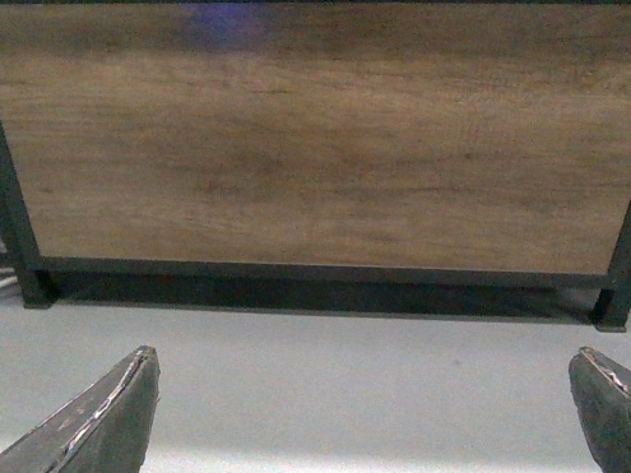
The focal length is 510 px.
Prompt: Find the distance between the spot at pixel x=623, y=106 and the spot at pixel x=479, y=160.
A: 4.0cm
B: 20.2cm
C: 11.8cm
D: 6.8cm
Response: B: 20.2cm

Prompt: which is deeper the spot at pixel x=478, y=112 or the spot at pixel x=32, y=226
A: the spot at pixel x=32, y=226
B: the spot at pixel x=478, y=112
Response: A: the spot at pixel x=32, y=226

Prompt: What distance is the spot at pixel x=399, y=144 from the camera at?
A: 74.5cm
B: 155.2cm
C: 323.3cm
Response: A: 74.5cm

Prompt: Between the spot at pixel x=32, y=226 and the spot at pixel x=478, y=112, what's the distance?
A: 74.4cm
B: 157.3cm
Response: A: 74.4cm

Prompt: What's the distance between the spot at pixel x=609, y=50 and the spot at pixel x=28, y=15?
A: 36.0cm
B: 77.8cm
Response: B: 77.8cm

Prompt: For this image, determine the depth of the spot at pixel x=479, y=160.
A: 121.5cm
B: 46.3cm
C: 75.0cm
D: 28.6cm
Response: C: 75.0cm

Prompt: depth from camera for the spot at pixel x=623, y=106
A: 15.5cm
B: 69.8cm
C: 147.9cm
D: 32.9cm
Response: B: 69.8cm

